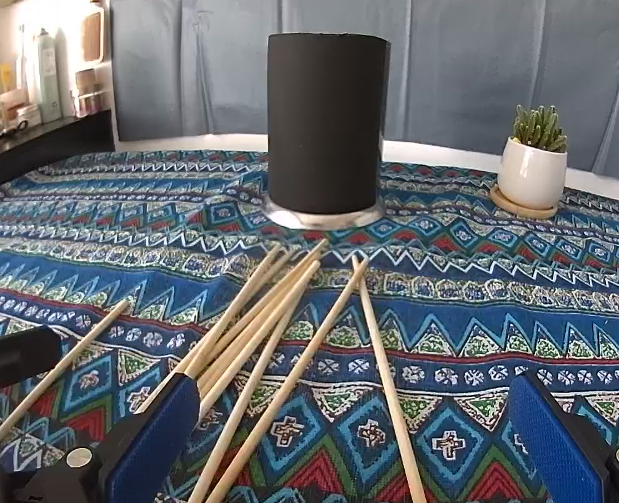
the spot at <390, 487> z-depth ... 0.128 m
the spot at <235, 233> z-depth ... 0.321 m
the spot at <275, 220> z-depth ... 0.344 m
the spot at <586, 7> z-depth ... 0.394 m
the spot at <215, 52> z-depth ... 0.602 m
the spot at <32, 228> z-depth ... 0.348 m
